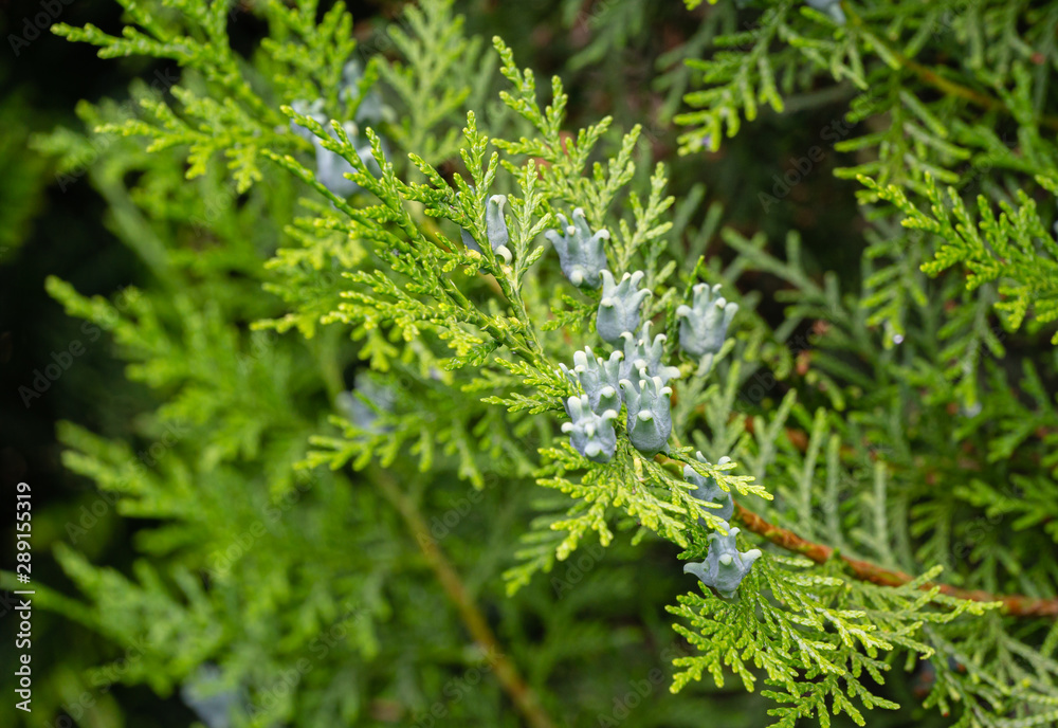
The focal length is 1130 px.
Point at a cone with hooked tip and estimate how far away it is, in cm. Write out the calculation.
Pixel: (580, 250)
Edges: (563, 215), (593, 287)
Apparent span = √((593 - 563)² + (287 - 215)²) = 78 px
Actual span ≈ 1.7 cm
Distance from the camera = focal length × actual span / apparent span = 1130 × 1.7 / 78 = 24.6 cm
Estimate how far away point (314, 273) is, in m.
0.30
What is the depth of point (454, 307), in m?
0.23
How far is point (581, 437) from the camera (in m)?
0.23
